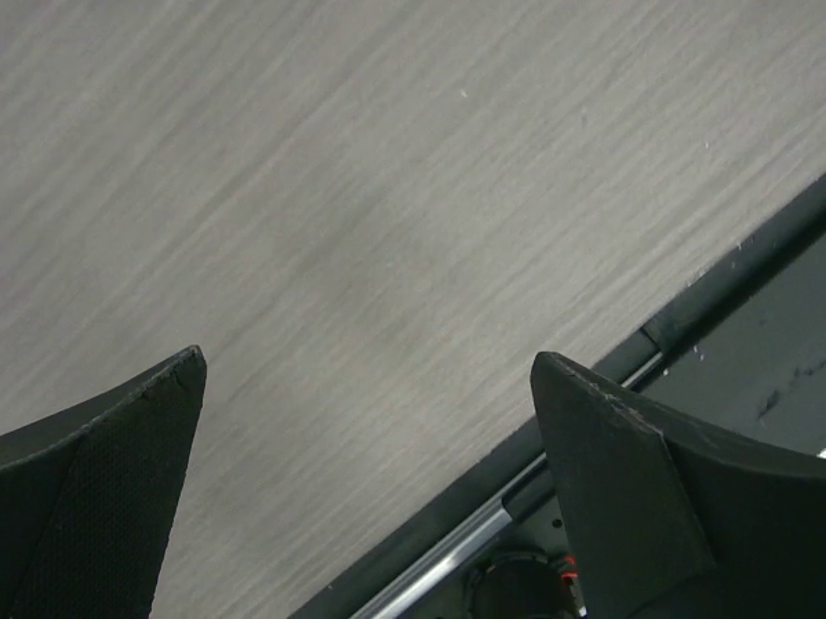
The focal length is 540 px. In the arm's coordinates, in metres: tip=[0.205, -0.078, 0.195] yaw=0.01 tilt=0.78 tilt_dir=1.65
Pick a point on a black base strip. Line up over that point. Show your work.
Black base strip: at (716, 303)
Going straight down, the gripper lands at: (397, 291)
Error right in the image ~ 0.195 m
Error up in the image ~ -0.007 m
Image right, in the arm's axes = (cos(yaw), sin(yaw)) = (cos(0.01), sin(0.01)) = (1.000, 0.010)
Image up, in the arm's axes = (-sin(yaw), cos(yaw)) = (-0.010, 1.000)
Move = error right * image right + error up * image up = 0.195 * (1.000, 0.010) + (-0.007) * (-0.010, 1.000) = (0.195, -0.005) m
Goal = tip + move = (0.205, -0.078) + (0.195, -0.005) = (0.400, -0.083) m
Distance to move = sqrt(0.195**2 + (-0.005)**2) = 0.195 m
Lined up to begin with (within 0.02 m)? 0.195 >= 0.02, so no
